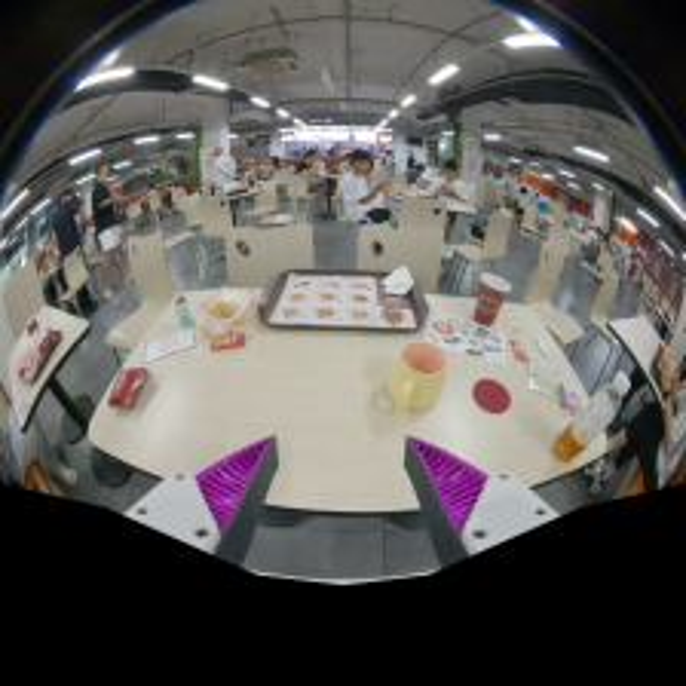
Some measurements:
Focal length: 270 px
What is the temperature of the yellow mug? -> The photo cannot show that.
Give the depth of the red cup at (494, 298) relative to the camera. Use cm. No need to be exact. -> 61
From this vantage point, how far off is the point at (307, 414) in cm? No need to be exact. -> 46
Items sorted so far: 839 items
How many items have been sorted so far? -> 839 items.
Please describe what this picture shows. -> The picture shows a pale table in a busy dining hall, holding a tray, a yellow mug, a red paper cup, a bottle and various small items, with two purple-padded gripper fingers in the foreground.
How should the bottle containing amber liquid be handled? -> It should be gripped gently around its body and kept upright to avoid spilling the liquid.
